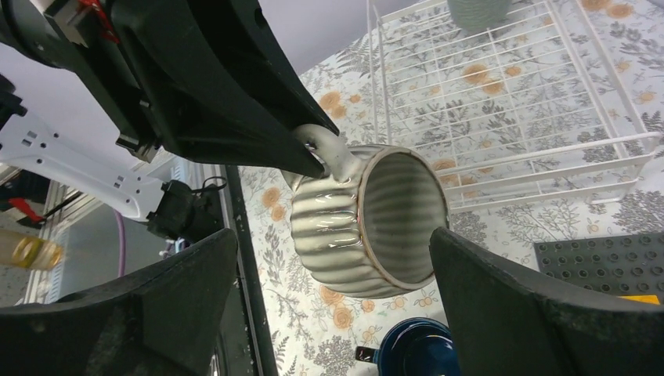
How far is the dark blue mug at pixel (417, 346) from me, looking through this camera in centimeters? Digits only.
40.3
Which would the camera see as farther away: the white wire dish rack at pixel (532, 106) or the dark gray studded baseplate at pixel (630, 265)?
white wire dish rack
